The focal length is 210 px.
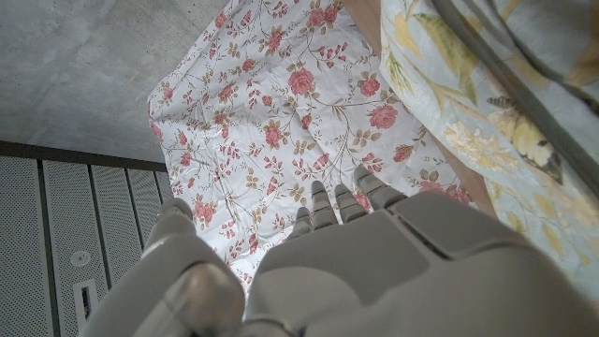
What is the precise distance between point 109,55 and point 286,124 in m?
0.880

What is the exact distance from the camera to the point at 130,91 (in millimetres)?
1081

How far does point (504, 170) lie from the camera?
201 mm

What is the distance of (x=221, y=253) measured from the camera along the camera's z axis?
2.364 feet

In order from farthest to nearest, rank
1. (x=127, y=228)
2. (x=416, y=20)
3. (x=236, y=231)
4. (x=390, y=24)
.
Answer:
1. (x=127, y=228)
2. (x=236, y=231)
3. (x=390, y=24)
4. (x=416, y=20)

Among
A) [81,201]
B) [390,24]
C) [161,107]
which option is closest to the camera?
[390,24]

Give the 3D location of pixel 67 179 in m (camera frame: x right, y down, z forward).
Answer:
(-1.255, 0.032, 1.147)

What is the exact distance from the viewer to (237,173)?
28.55 inches

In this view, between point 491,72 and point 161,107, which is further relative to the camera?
point 161,107

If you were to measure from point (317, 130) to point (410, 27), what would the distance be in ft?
1.479

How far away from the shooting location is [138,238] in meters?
1.318

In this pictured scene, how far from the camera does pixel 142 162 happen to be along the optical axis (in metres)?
1.574

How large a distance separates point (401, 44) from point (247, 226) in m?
0.616

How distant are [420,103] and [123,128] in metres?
1.566

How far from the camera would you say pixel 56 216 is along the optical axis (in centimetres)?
104.2

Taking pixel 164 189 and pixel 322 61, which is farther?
pixel 164 189

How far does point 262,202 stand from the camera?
0.675 meters

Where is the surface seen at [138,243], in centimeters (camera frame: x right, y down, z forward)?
(-98.3, 41.0, 130.8)

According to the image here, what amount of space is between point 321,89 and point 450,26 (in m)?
0.505

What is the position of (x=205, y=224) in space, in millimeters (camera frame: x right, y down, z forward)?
(-328, 172, 761)

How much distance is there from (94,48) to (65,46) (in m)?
0.081

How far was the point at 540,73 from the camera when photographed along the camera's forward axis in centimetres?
11.8
